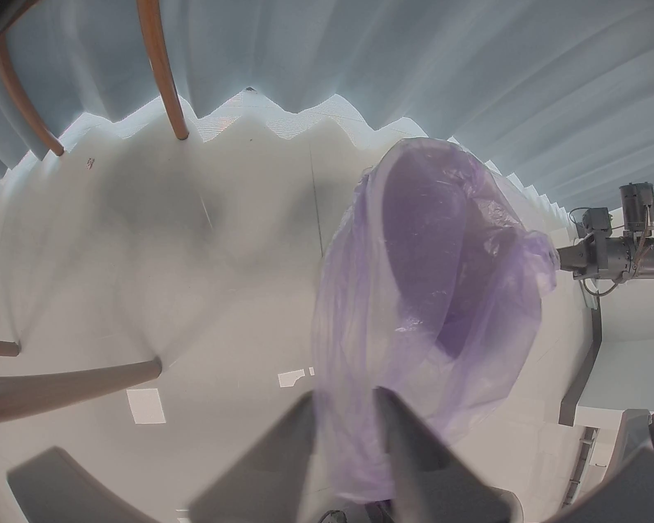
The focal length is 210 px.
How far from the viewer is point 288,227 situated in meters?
0.381

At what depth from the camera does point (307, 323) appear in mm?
349

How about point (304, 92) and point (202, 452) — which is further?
point (304, 92)

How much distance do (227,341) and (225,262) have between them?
125mm

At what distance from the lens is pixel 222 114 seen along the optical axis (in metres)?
0.398

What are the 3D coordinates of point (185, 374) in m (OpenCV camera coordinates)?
(-0.223, 0.168, 0.270)

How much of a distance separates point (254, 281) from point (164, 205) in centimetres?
21.5

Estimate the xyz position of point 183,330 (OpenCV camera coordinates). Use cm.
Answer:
(-22.5, 10.1, 28.7)

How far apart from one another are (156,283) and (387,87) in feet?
1.895

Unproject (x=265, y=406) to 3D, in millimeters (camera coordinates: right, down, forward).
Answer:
(-104, 231, 293)

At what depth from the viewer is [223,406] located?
27.4 centimetres

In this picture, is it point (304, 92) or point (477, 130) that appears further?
point (477, 130)

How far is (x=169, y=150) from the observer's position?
0.347 meters

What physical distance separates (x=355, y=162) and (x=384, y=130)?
0.174 metres

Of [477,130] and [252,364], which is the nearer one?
[252,364]

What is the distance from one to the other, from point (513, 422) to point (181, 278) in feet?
3.287

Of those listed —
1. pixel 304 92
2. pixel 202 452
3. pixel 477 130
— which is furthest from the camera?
pixel 477 130

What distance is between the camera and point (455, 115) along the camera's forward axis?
455 mm

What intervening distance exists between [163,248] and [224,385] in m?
0.241

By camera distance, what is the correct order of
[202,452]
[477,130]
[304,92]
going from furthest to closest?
[477,130]
[304,92]
[202,452]

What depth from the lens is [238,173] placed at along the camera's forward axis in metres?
0.378

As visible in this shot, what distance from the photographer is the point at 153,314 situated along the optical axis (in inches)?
10.93

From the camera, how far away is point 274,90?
0.372 metres
